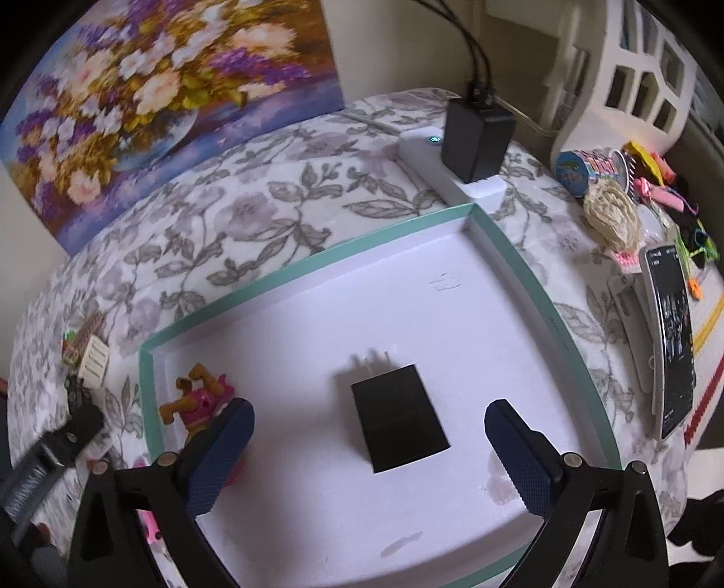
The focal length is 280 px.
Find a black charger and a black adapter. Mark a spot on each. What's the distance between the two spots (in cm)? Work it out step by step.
Black charger: pixel (398, 416), depth ≈ 13.6 cm
Black adapter: pixel (475, 136), depth ≈ 15.3 cm
Difference across the image ≈ 18.8 cm
Depth difference = 15.3 − 13.6 = 1.7 cm
Distance = √(difference across the image² + depth difference²) = √(18.8² + 1.7²) = 18.9 cm
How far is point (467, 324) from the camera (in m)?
0.179
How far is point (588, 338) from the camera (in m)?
0.166
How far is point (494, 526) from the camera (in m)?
0.125
